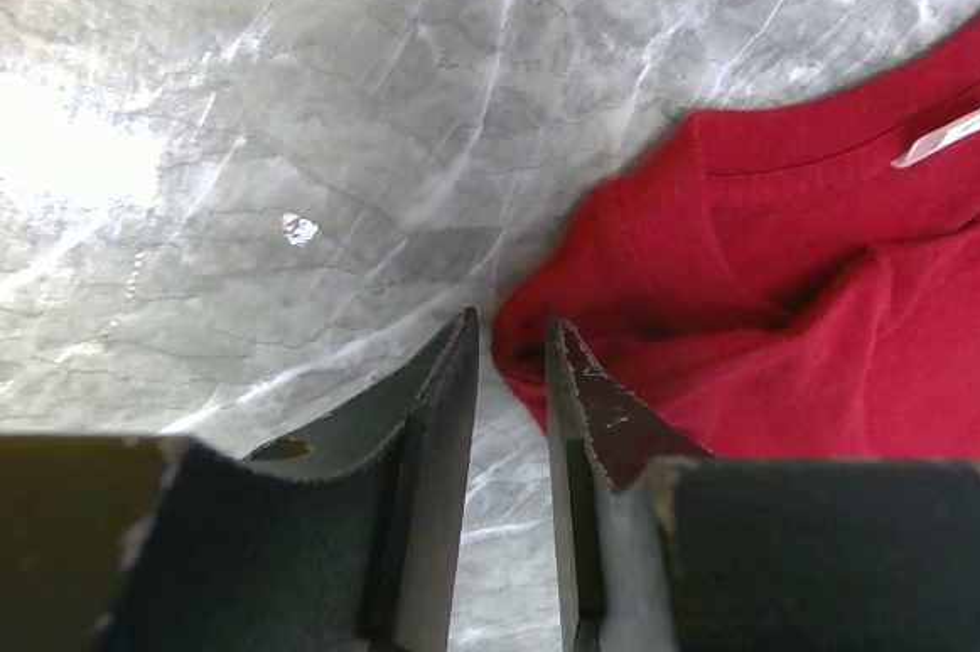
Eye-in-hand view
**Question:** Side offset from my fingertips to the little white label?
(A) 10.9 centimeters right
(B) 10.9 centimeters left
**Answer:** A

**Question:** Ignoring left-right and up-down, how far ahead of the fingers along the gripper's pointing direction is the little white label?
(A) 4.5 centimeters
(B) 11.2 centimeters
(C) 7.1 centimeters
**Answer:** A

